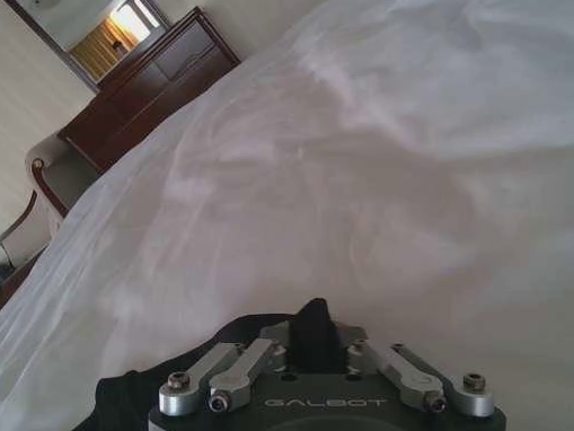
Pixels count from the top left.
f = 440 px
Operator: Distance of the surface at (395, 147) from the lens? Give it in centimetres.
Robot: 30.1
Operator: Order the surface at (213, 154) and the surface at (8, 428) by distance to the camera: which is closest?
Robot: surface at (8, 428)
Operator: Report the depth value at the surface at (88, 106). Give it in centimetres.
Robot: 272.1
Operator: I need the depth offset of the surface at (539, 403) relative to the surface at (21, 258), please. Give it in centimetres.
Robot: -325.3
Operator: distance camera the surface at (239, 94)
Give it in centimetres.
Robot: 79.1
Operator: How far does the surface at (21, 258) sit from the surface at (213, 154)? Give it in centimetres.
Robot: 342.3
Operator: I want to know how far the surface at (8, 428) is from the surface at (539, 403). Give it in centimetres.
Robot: 36.9
